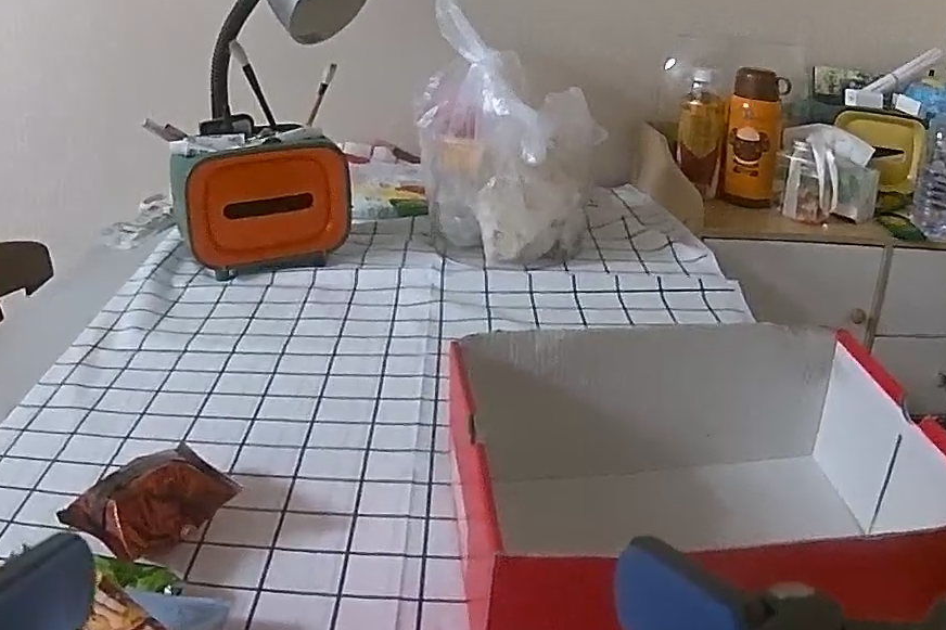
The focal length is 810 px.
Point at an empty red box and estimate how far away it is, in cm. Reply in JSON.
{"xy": [596, 625], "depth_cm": 33.4}
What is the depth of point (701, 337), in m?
0.502
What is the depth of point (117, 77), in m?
1.253
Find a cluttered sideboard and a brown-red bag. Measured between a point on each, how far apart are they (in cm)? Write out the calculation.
Cluttered sideboard: at (856, 234), depth ~ 94.5 cm
Brown-red bag: at (151, 500), depth ~ 47.4 cm
Offset across the image ~ 83.9 cm
Depth offset = 94.5 - 47.4 = 47.1 cm
Total distance = sqrt(offset across the image**2 + depth offset**2) = sqrt(83.9**2 + 47.1**2) = 96.2 cm
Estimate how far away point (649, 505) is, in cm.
50.8
